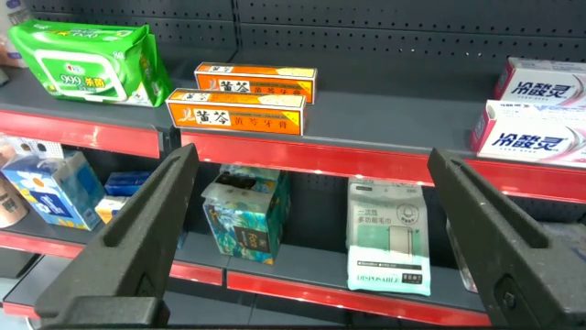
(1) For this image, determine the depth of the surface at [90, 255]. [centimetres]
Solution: 7.8 centimetres
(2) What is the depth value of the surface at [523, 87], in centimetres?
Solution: 43.8 centimetres
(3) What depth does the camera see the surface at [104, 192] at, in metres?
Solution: 0.782 metres
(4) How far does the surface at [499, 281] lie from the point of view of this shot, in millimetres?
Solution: 87 millimetres
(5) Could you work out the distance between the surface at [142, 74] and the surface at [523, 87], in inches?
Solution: 21.3 inches
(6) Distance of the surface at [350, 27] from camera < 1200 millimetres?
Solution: yes
